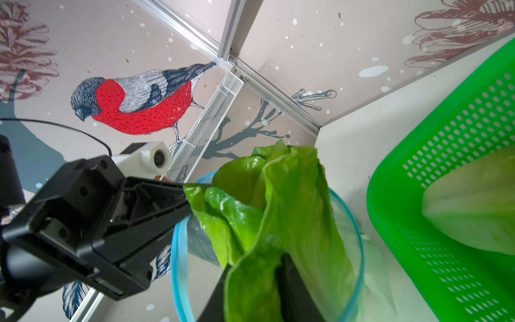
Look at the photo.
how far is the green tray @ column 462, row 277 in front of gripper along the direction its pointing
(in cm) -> about 4.1 cm
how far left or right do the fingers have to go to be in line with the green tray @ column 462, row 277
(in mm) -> right: 186 mm
